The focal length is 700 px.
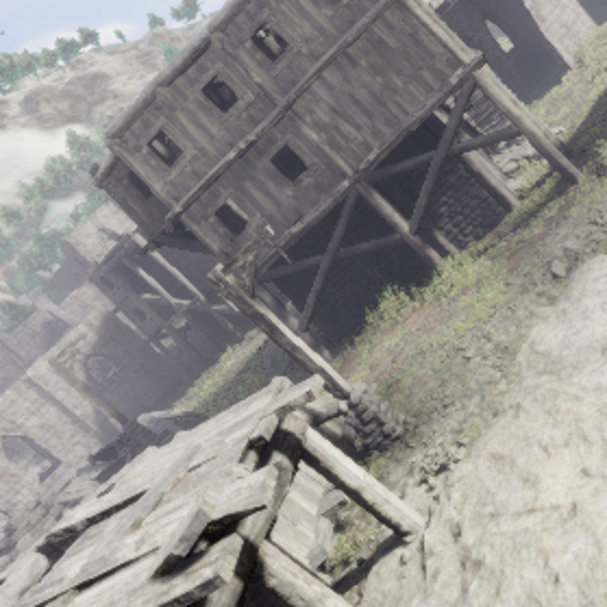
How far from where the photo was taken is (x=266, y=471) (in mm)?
7651

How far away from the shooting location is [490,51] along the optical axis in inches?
1248

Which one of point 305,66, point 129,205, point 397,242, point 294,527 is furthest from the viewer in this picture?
point 129,205

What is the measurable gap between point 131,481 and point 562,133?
19311 mm

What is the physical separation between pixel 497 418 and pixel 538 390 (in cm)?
104

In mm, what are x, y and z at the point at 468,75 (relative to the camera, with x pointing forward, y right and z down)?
(18385, 4609, -6410)

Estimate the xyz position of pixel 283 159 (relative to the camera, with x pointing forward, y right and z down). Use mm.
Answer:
(25002, -538, -5186)

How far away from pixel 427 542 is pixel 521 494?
1509mm

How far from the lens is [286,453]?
9604 millimetres

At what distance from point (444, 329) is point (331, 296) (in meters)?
7.66

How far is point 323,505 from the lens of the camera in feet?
42.9

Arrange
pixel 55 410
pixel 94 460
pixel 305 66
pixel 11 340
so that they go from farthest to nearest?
pixel 11 340
pixel 55 410
pixel 94 460
pixel 305 66

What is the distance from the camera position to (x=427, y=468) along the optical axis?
38.0ft

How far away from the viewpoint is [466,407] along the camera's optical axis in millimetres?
12624

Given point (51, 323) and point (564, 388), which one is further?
point (51, 323)

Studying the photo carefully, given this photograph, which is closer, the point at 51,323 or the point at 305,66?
the point at 305,66

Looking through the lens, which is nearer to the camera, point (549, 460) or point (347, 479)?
point (549, 460)

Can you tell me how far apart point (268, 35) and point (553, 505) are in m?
21.9

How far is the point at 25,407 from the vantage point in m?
51.8

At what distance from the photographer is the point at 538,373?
12299mm

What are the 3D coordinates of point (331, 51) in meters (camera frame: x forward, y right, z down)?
(19.01, 0.84, -7.07)

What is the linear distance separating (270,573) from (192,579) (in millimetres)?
1906

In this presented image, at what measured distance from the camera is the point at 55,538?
10145mm
